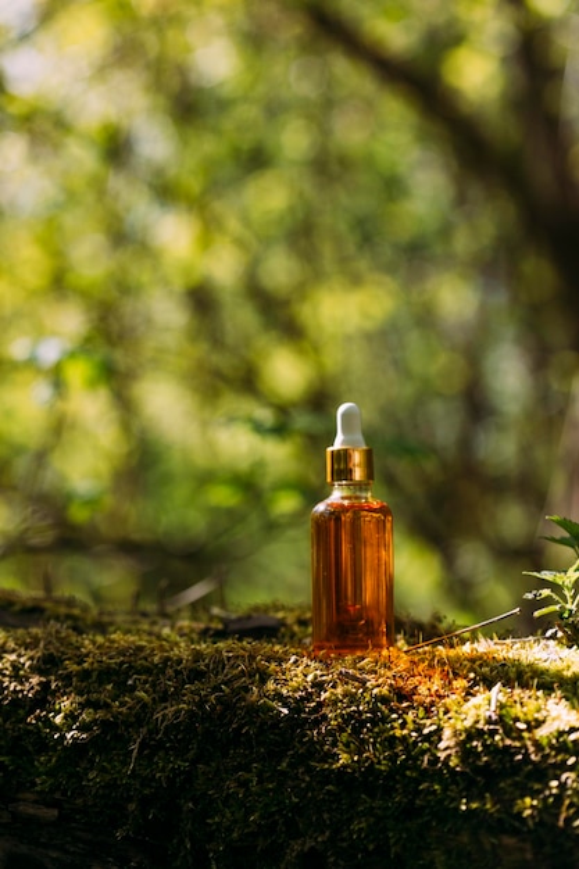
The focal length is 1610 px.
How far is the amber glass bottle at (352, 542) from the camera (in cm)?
70.1
